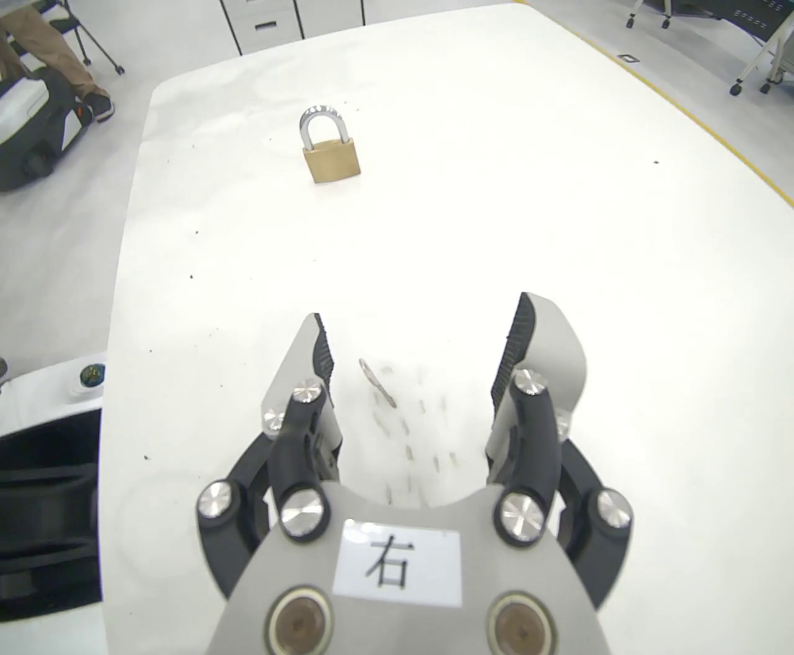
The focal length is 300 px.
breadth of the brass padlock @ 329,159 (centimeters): 4.2
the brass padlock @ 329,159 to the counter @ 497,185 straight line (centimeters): 14.9
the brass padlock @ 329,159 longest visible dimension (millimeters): 61
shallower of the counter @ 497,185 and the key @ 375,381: key
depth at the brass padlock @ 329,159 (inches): 10.1
